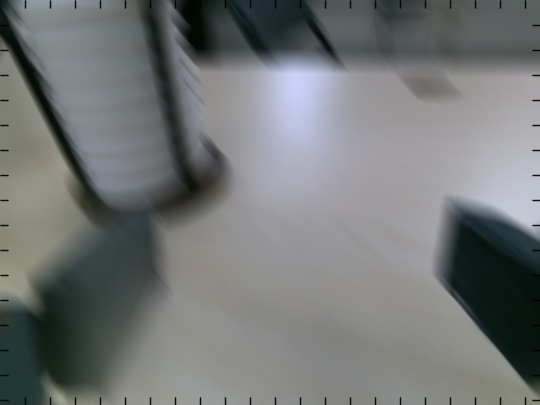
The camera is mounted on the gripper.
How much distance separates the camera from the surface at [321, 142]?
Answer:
About 299 millimeters from the camera.
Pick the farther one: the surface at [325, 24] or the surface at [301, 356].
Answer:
The surface at [325, 24] is farther.
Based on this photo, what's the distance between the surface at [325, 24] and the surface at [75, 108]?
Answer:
The distance is about 1504 millimeters.
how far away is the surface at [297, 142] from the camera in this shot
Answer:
The depth is 303 millimeters.
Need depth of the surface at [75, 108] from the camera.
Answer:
Roughly 200 millimeters from the viewpoint.
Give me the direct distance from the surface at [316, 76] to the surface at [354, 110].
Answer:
roughly 124 millimeters
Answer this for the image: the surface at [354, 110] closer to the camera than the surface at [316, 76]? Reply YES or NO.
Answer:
YES
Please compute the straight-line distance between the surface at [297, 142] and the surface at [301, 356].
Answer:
Roughly 195 millimeters in a straight line.
